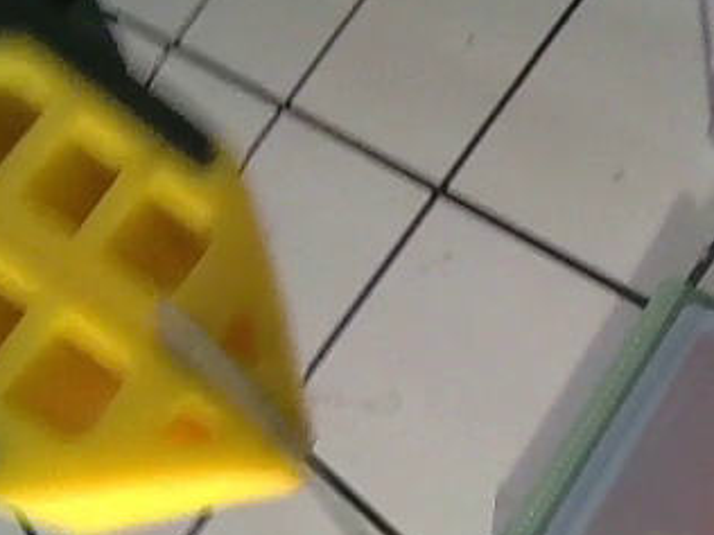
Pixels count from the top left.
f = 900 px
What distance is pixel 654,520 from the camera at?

21.2 centimetres

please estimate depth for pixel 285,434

10.8 centimetres

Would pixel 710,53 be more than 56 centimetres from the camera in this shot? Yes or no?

no

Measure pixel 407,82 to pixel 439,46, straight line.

1.8 centimetres

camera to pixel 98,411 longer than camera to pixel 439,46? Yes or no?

no

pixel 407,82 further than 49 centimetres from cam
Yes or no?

no

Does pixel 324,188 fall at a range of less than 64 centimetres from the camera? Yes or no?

yes

